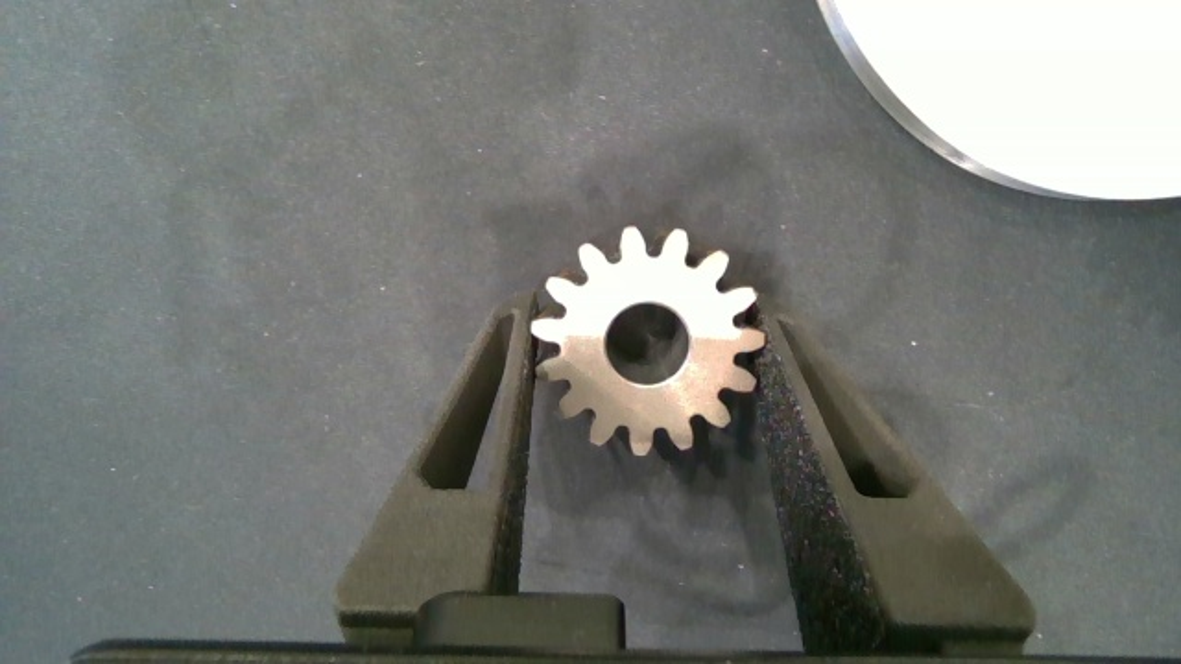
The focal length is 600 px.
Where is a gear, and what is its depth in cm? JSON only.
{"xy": [604, 334], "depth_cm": 10.7}
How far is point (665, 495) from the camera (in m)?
0.14
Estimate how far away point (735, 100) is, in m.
0.12
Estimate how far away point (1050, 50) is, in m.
0.12
